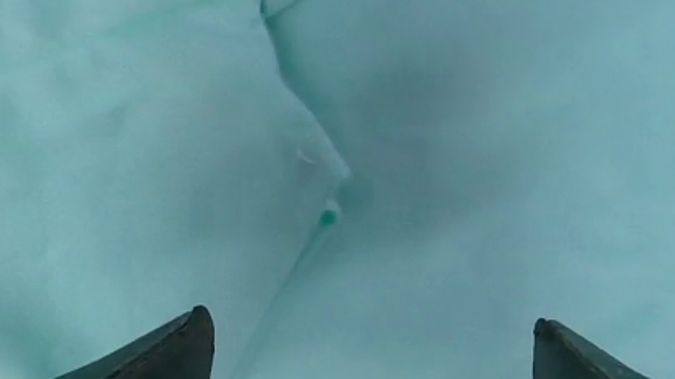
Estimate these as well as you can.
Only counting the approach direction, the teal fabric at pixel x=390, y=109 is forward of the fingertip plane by 0.09 m.
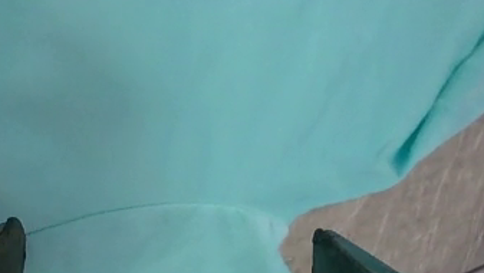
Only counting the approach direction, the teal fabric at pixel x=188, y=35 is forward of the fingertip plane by 0.13 m.
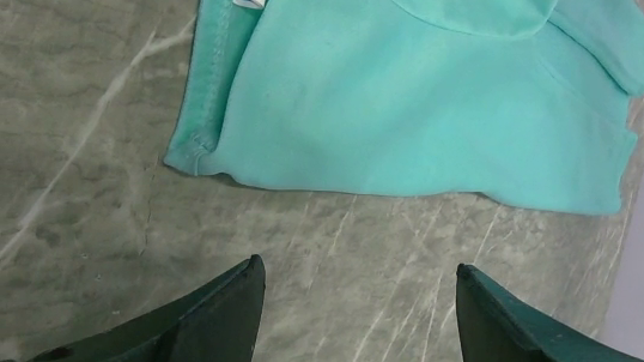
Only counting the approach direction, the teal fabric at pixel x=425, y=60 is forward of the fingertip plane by 0.16 m.
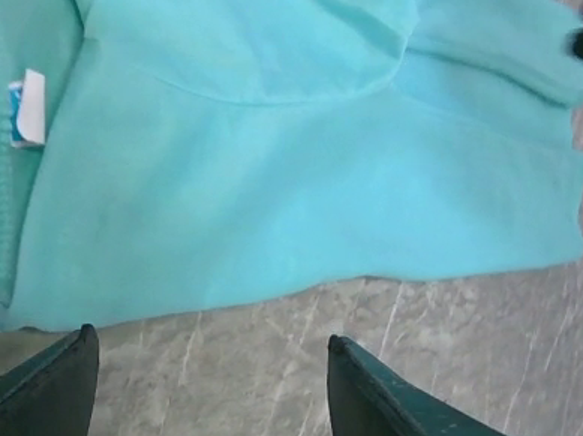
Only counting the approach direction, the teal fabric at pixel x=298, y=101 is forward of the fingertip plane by 0.19 m.
